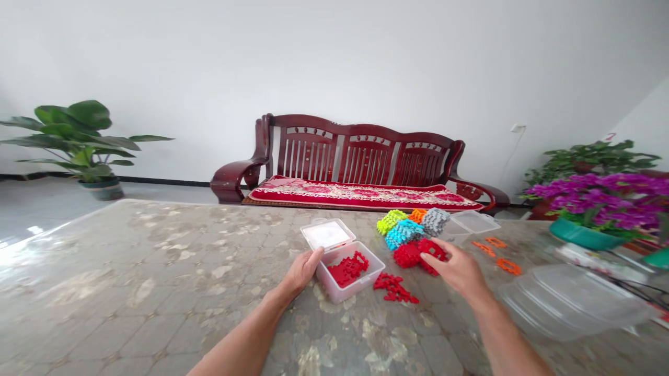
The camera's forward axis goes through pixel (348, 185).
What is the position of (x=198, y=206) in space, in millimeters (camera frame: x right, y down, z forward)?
(-539, 99, 593)

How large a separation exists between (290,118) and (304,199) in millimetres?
826

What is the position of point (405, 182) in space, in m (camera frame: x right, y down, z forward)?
(0.543, -0.037, 1.545)

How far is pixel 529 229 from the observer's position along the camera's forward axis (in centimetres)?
80.0

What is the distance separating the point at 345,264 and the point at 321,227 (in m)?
0.134

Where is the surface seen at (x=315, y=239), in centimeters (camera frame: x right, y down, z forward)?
(-7.8, 17.5, 40.5)

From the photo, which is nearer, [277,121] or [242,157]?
[277,121]

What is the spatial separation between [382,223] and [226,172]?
82.7cm

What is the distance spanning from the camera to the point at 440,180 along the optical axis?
1.601m

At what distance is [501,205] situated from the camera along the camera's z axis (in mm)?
1149

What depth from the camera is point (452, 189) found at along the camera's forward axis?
1.517m

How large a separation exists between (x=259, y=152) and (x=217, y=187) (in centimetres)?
54.6

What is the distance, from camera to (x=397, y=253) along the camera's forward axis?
0.462m

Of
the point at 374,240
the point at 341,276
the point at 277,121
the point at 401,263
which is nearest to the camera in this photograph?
the point at 341,276

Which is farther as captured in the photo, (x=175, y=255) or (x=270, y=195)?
(x=270, y=195)

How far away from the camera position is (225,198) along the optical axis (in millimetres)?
876

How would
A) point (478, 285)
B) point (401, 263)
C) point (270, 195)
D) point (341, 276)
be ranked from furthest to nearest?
point (270, 195) > point (401, 263) > point (341, 276) > point (478, 285)

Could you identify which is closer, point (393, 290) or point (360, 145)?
point (393, 290)

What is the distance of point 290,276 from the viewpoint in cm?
32.4

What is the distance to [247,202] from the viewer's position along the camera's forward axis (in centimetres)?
89.2

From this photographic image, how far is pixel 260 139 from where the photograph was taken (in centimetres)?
120.3

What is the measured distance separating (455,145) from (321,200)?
1.349 m

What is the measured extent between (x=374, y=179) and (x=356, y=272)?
1.158m
